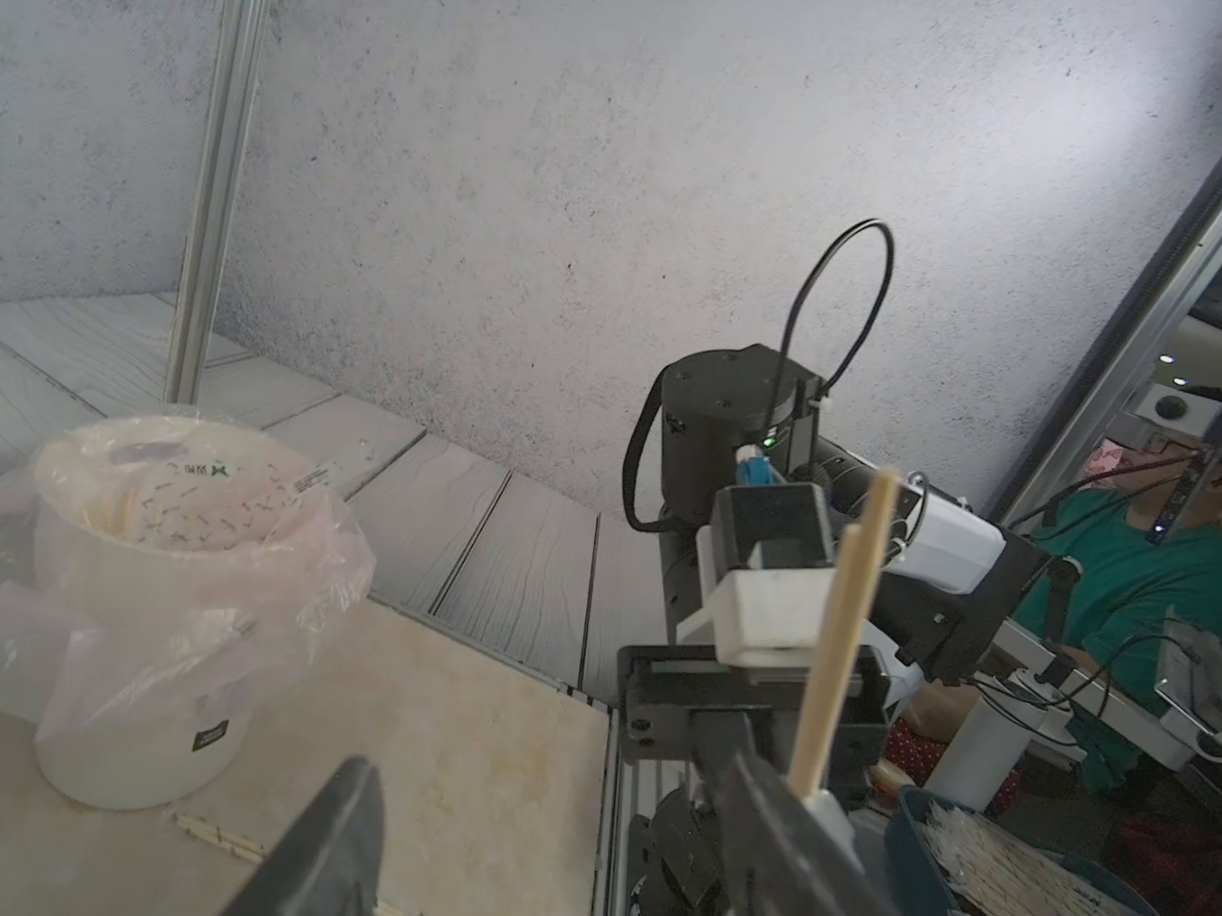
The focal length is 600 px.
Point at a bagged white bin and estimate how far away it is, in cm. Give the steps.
Position in the image: (159, 569)
Edges: (8, 475), (270, 695)
Size in the image = √((270 - 8)² + (695 - 475)²) = 342 px
Physical size ≈ 21.5 cm
Depth = focal length · physical size / size in the image = 600 · 21.5 / 342 = 37.7 cm
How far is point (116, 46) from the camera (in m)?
0.583
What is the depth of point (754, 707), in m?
0.212
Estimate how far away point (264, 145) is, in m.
0.746
